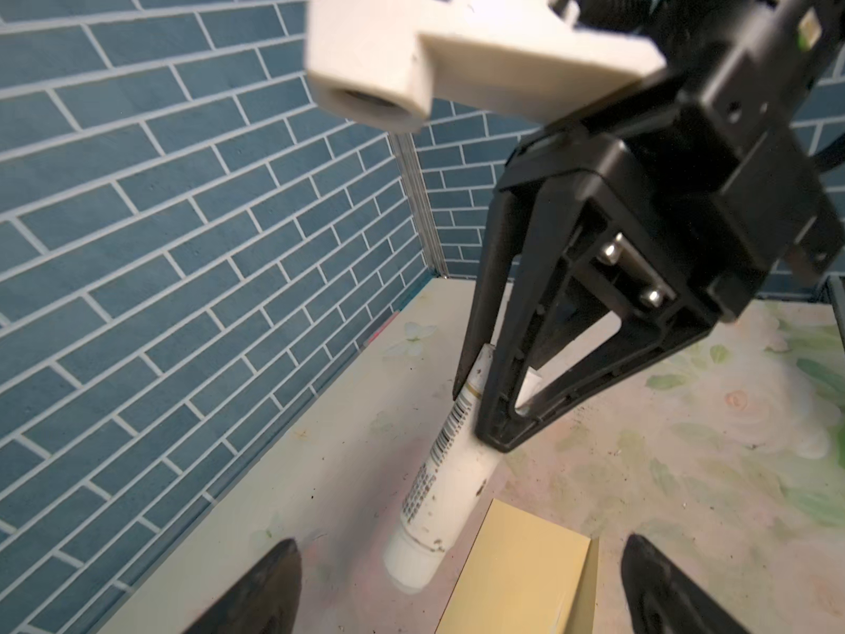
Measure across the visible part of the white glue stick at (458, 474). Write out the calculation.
Physical size ≈ 2.4 cm
Edge pixels: (427, 458), (485, 488)
Size in the image = √((485 - 427)² + (488 - 458)²) = 65 px
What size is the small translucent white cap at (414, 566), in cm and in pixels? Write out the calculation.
Physical size ≈ 2.1 cm
Edge pixels: (386, 546), (431, 578)
Size in the image = √((431 - 386)² + (578 - 546)²) = 55 px
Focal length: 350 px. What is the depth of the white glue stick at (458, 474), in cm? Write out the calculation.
Depth = focal length × physical size / size in the image = 350 × 2.4 / 65 = 12.9 cm
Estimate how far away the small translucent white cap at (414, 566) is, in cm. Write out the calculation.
Depth = focal length × physical size / size in the image = 350 × 2.1 / 55 = 13.4 cm
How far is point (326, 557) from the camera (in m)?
0.417
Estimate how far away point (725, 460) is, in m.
0.387
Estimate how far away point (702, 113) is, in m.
0.076
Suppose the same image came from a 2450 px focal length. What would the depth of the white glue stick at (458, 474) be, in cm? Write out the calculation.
Depth = focal length × physical size / size in the image = 2450 × 2.4 / 65 = 90.5 cm
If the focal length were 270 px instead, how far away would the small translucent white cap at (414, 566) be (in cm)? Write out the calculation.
Depth = focal length × physical size / size in the image = 270 × 2.1 / 55 = 10.3 cm
